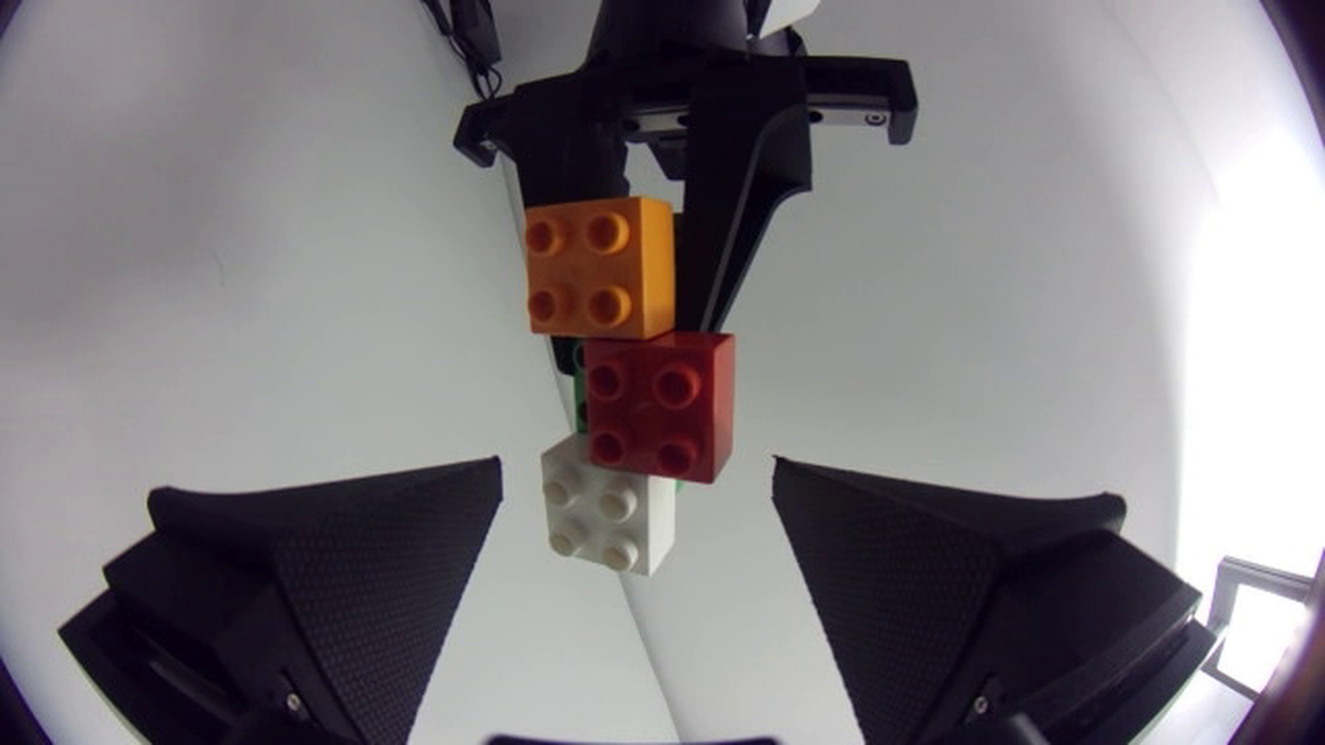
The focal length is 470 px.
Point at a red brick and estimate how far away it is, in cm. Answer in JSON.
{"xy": [659, 404], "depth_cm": 10.4}
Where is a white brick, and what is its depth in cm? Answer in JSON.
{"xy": [611, 503], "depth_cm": 11.3}
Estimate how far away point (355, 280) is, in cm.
31.0
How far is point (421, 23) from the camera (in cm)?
54.9
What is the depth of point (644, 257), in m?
0.103
